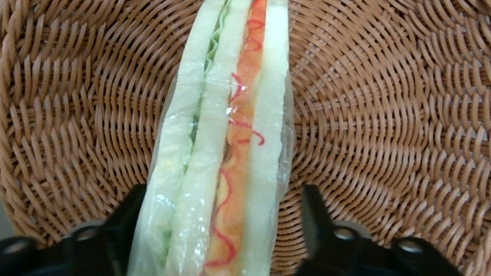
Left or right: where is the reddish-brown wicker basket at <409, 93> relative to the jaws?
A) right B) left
A

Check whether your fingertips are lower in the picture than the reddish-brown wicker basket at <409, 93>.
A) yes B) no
A

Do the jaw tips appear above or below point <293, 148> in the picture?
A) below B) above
A

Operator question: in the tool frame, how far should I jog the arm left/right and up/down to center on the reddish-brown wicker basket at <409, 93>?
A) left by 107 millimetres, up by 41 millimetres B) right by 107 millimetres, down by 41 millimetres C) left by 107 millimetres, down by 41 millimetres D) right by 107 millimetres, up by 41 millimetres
D

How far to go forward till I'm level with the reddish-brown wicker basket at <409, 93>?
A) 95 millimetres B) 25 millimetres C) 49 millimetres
C

